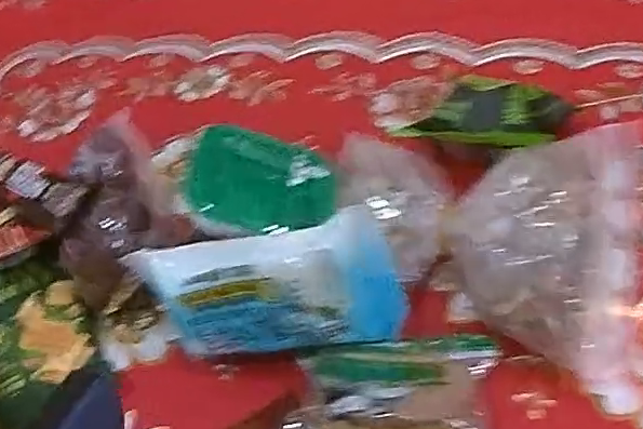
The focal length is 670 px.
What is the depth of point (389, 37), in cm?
34.9
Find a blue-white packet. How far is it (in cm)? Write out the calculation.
Location: (323, 284)
Edge pixels: (256, 237), (280, 350)
Size in the image = √((280 − 256)² + (350 − 237)²) = 116 px
Physical size ≈ 3.7 cm
Depth = focal length × physical size ÷ size in the image = 670 × 3.7 ÷ 116 = 21.4 cm
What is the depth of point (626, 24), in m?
0.340
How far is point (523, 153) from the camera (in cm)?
23.0
